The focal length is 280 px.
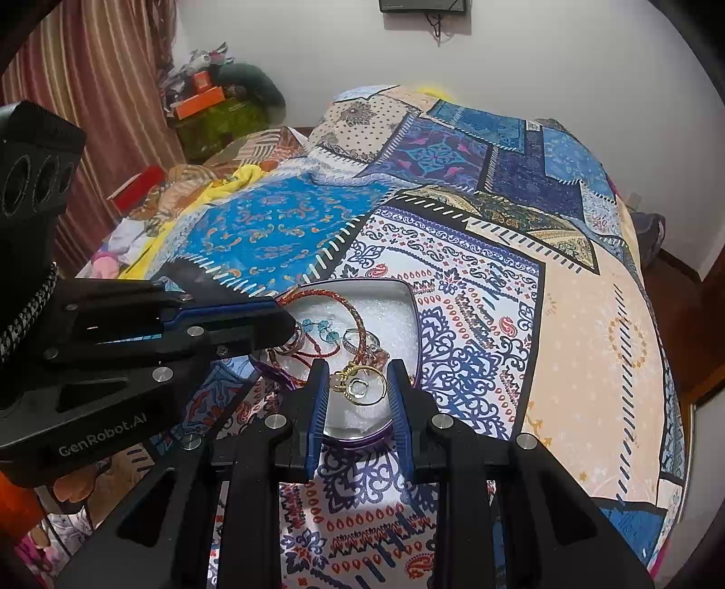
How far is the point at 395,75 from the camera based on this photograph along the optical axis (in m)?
1.06

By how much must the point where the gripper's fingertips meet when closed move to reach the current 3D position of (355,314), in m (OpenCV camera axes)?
(0.000, -0.029, 0.020)

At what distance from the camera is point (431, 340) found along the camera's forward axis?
180 millimetres

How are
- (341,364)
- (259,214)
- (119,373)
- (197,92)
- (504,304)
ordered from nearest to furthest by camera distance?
(119,373) < (341,364) < (504,304) < (259,214) < (197,92)

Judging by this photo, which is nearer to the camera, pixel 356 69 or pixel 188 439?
pixel 188 439

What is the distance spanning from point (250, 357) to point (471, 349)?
0.14m

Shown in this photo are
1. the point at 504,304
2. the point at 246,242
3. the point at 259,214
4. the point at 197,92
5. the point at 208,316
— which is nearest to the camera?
the point at 208,316

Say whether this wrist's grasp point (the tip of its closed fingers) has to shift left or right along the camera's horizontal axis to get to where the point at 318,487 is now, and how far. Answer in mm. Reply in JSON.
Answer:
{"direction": "left", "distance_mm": 19}

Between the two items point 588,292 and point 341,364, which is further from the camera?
point 588,292

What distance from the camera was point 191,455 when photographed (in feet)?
0.19

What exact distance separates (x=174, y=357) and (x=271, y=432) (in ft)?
0.14

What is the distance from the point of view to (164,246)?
13.56 inches

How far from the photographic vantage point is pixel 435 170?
0.44 metres

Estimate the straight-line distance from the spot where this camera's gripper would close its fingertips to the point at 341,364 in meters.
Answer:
0.02

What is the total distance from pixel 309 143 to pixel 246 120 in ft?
3.90

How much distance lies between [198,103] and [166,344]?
1634 mm

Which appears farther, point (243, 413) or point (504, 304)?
point (504, 304)

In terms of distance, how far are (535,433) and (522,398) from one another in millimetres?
25

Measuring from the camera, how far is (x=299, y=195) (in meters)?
0.33

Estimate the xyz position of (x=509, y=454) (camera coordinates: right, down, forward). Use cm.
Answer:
(4.5, 4.5, 6.2)

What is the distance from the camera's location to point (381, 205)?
0.893ft

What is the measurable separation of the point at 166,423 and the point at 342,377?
90mm

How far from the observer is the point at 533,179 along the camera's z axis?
0.44 metres

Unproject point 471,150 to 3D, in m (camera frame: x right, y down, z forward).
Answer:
(0.234, -0.295, 0.464)

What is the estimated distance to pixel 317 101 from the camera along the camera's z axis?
4.392 ft

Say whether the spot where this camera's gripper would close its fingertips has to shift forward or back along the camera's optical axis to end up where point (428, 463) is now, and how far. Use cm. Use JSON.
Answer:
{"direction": "back", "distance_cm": 6.4}

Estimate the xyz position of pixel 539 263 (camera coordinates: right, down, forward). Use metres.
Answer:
(0.173, -0.033, 0.218)
